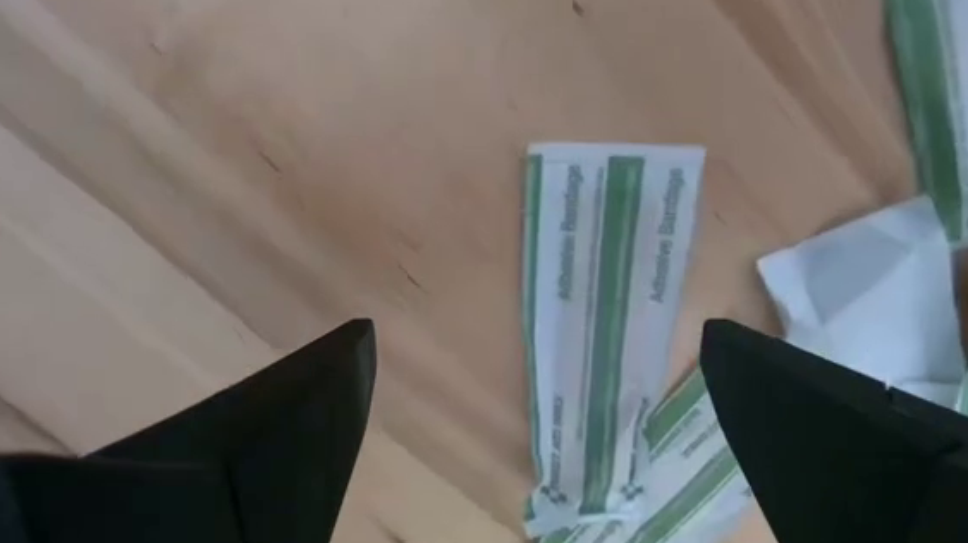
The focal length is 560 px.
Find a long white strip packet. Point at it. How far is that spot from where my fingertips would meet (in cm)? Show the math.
Where the fingertips would meet: at (546, 348), depth ~ 11.0 cm
Long white strip packet: at (611, 208), depth ~ 10.8 cm
Ahead = object depth - fingertip depth = 10.8 - 11.0 = -0.2 cm
Right of the fingertips ~ 1.2 cm
Down from the fingertips ~ -2.7 cm
Distance = sqrt(ahead**2 + right**2 + down**2) = sqrt((-0.2)**2 + 1.2**2 + (-2.7)**2) = 3.0 cm
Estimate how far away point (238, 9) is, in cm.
9.6
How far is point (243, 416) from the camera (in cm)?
6.6
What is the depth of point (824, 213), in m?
0.109
